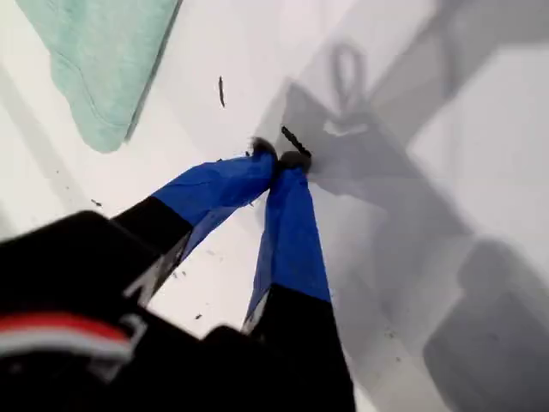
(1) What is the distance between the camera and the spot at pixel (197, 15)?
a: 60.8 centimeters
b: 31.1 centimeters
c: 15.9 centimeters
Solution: c
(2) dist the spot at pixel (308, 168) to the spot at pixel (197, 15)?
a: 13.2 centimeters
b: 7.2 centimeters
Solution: b
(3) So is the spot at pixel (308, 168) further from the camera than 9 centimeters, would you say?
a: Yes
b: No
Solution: a
